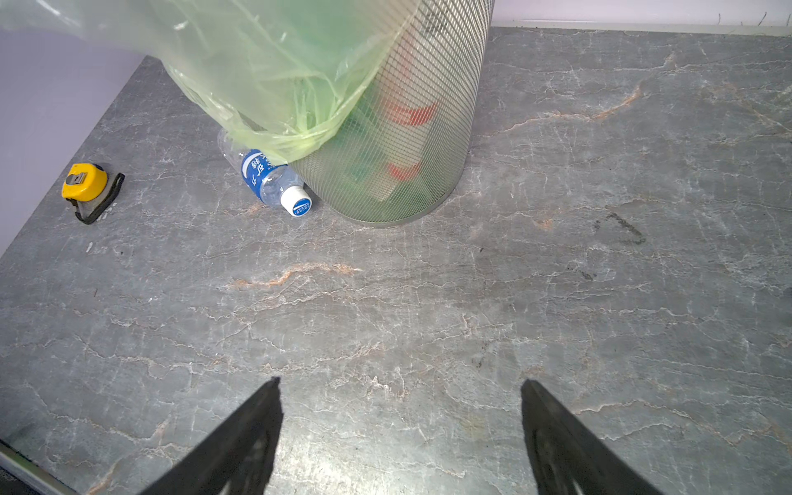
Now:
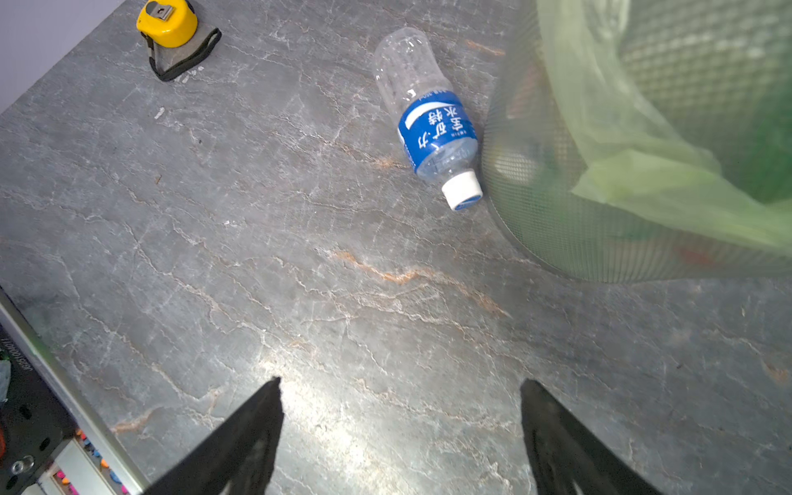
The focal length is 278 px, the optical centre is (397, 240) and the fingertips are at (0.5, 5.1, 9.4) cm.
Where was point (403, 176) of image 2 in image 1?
[268, 212]
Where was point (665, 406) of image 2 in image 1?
[479, 280]
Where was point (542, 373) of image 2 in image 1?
[392, 298]
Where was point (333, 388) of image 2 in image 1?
[248, 380]
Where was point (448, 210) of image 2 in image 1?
[302, 220]
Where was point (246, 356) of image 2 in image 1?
[180, 388]
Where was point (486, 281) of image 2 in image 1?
[340, 254]
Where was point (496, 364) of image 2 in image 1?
[359, 307]
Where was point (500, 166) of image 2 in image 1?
[311, 173]
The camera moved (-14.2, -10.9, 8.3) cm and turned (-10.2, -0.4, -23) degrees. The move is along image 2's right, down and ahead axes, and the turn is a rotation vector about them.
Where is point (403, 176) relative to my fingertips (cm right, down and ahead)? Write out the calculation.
In image 1: (268, 212)
Lens distortion: small
With the camera's turn undone = (268, 212) rotated by (10.2, 0.4, 23) degrees = (296, 111)
Disparity in x = 296 − 403 = -107 px
Pixels from centre = 296 − 397 = -101 px
Depth = (focal length × move right − pixels from centre × move ahead) ÷ disparity = (278 × (-14.2) − (-101) × 8.3) ÷ (-107) = (-3947.6 − (-838.3)) ÷ (-107) = -3109.3 ÷ (-107) = 29.1 cm
Right of the camera ≈ 0.6 cm
Down from the camera ≈ -6.3 cm
Offset = (right, down, depth) − fingertips = (0.6, -6.3, 29.1) − (0.5, 5.1, 9.4) = (0.1, -11.4, 19.7) cm
If I closed now, would that point be between the fingertips? no
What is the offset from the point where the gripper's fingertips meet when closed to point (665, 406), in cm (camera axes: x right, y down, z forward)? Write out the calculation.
In image 1: (479, 280)
Lens distortion: small
With the camera's turn undone = (479, 280) rotated by (10.2, 0.4, 23) degrees = (467, 260)
Disparity in x = 467 − 665 = -198 px
Pixels from centre = 467 − 397 = 70 px
Depth = (focal length × move right − pixels from centre × move ahead) ÷ disparity = (278 × (-14.2) − 70 × 8.3) ÷ (-198) = (-3947.6 − 581) ÷ (-198) = -4528.6 ÷ (-198) = 22.9 cm
Right of the camera ≈ 22.1 cm
Down from the camera ≈ 12.8 cm
Offset = (right, down, depth) − fingertips = (22.1, 12.8, 22.9) − (0.5, 5.1, 9.4) = (21.6, 7.7, 13.5) cm
If I closed now, would that point be between the fingertips? no
